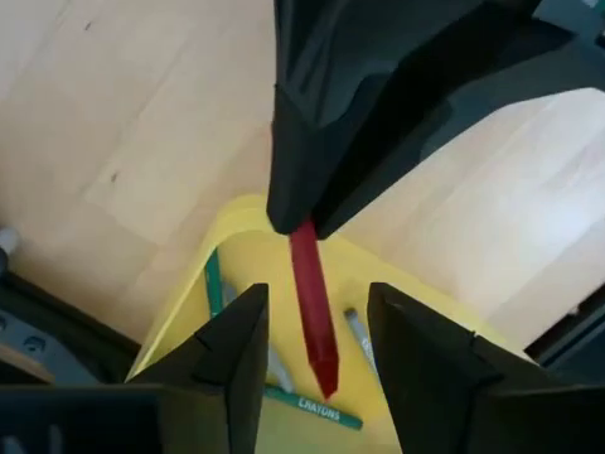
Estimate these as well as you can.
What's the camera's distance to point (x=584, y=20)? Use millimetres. 74 mm
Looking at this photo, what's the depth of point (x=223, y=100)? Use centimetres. 18.6 cm
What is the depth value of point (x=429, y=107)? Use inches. 3.7 in
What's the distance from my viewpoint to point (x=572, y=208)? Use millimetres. 247 mm
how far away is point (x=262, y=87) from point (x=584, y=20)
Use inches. 5.3 in
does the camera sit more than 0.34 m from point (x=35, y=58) no
